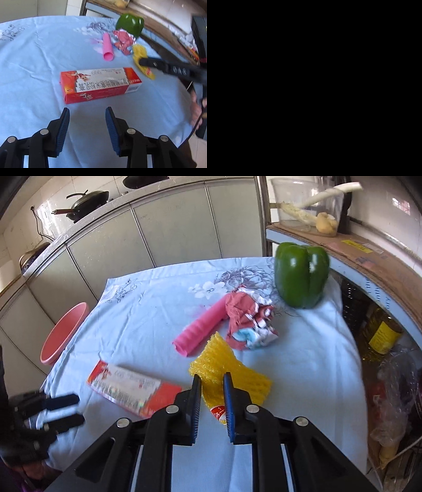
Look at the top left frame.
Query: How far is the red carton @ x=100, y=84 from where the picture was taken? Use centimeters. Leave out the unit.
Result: 16.5
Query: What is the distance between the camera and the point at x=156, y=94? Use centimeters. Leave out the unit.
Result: 23.1
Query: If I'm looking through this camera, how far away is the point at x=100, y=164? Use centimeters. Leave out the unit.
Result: 11.7
